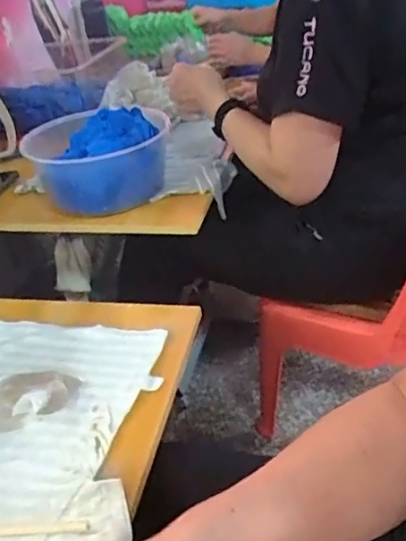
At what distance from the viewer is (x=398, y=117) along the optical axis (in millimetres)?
795

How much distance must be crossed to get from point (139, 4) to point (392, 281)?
171.9cm

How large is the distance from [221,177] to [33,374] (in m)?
0.459

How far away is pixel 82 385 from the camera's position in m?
0.601

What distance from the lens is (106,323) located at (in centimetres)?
68.1

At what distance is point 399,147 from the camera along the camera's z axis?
2.679 feet

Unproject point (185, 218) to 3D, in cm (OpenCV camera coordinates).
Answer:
(-2.5, -7.6, 81.7)

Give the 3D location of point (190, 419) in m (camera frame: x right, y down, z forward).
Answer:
(-0.025, 0.316, 1.187)

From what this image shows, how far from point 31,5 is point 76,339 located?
4.030 ft

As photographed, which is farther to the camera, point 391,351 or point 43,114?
point 43,114

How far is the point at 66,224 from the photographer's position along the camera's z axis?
84.0 cm

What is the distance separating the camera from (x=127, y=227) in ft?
2.656

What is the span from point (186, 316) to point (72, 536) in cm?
28.1

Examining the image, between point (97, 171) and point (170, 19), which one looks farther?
point (170, 19)

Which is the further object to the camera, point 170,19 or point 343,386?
point 170,19

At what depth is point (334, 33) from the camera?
0.701m

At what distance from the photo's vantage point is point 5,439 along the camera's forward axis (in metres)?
0.550

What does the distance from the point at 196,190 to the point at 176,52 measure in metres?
0.872

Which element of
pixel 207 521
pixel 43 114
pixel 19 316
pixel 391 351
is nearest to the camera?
pixel 207 521

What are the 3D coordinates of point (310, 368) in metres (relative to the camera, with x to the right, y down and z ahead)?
(0.242, 0.221, 1.254)

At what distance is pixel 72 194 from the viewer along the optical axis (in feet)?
2.693

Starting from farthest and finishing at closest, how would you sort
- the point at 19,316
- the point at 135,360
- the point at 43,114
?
the point at 43,114
the point at 19,316
the point at 135,360

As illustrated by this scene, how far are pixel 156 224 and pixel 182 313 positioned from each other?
184 mm
